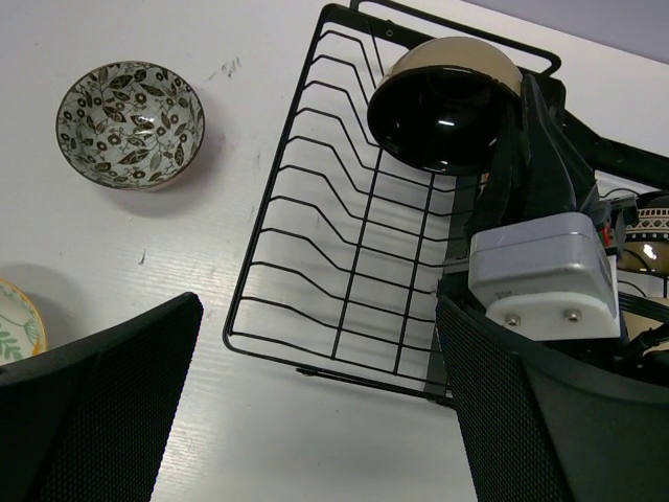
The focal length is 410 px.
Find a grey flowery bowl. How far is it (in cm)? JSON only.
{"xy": [131, 117], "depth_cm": 38.2}
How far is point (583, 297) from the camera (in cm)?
13.2
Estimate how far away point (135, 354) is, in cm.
10.2
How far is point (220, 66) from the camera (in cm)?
42.4
